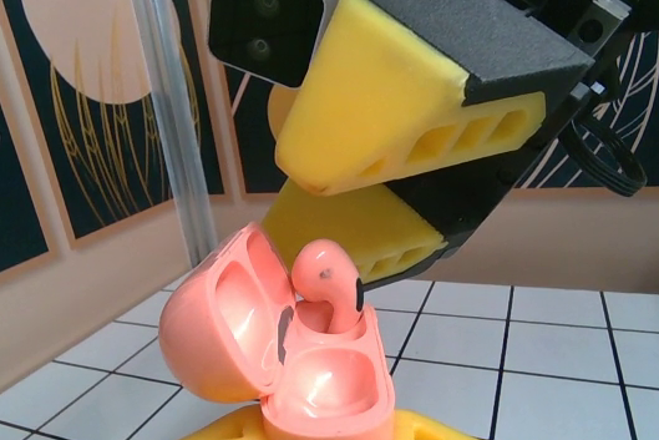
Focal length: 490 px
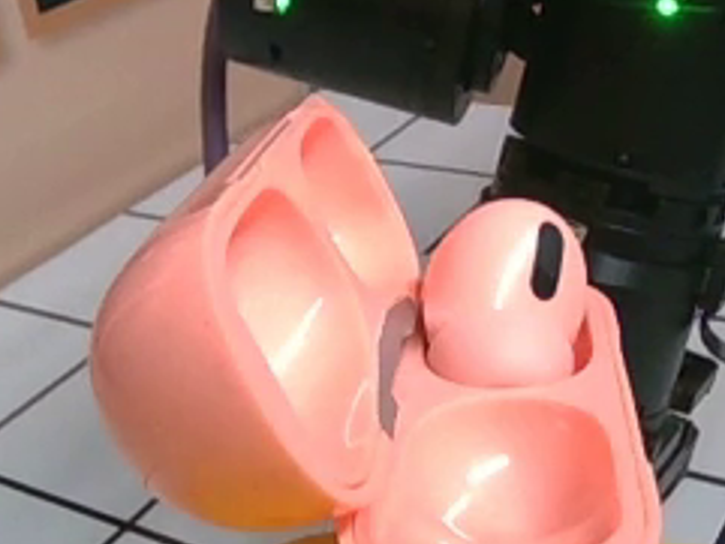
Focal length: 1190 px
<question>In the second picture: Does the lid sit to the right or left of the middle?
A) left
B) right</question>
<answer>A</answer>
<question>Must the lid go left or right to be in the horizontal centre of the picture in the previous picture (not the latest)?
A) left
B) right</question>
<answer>B</answer>
